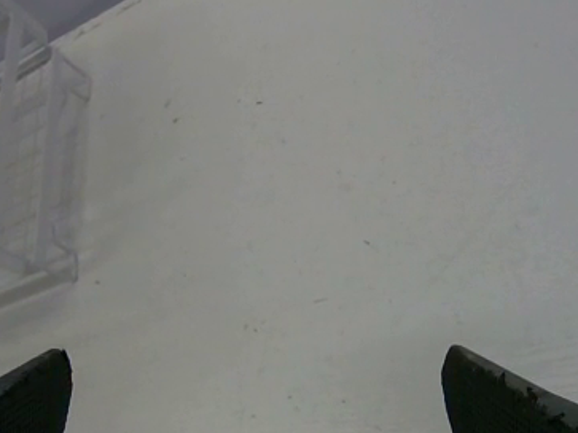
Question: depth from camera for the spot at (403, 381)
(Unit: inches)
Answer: Approximately 15.4 in.

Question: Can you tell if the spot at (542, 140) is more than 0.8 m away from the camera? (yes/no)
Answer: no

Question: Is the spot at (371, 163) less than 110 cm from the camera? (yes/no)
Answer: yes

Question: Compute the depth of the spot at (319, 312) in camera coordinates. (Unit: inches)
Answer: Somewhere near 17.4 in.

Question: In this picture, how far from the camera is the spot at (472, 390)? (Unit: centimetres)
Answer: Estimated at 13.1 cm.

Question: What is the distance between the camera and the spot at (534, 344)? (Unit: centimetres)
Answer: Roughly 36.5 cm.

